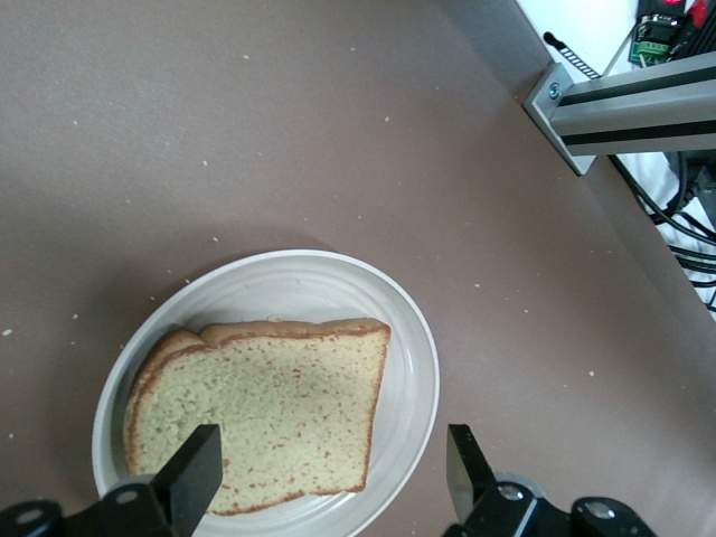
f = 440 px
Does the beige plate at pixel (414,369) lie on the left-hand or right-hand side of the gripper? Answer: right
